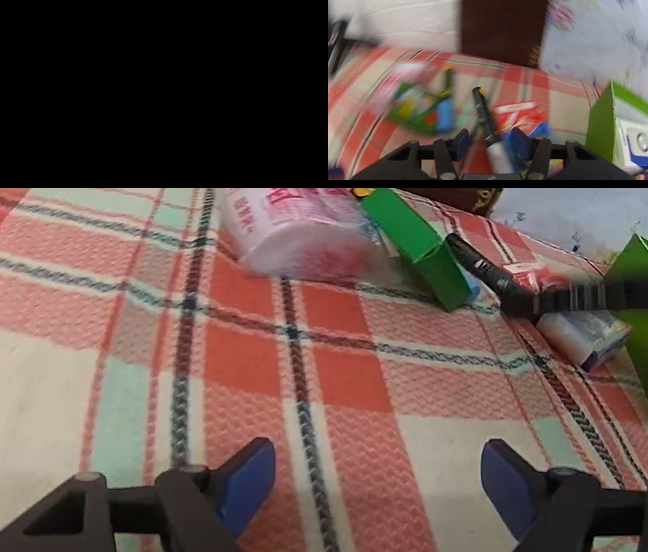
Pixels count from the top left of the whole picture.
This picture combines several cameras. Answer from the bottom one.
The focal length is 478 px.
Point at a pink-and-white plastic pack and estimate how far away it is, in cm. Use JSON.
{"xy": [287, 220], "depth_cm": 22.9}
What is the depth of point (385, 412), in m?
0.203
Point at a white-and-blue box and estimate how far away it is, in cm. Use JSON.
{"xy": [586, 334], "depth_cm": 29.2}
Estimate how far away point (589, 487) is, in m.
0.091
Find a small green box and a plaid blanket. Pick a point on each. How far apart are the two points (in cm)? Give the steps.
Small green box: pixel (414, 245), depth ≈ 23.8 cm
Plaid blanket: pixel (71, 309), depth ≈ 16.7 cm
Difference across the image ≈ 14.9 cm
Depth difference = 23.8 − 16.7 = 7.1 cm
Distance = √(difference across the image² + depth difference²) = √(14.9² + 7.1²) = 16.5 cm
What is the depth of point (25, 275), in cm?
16.6
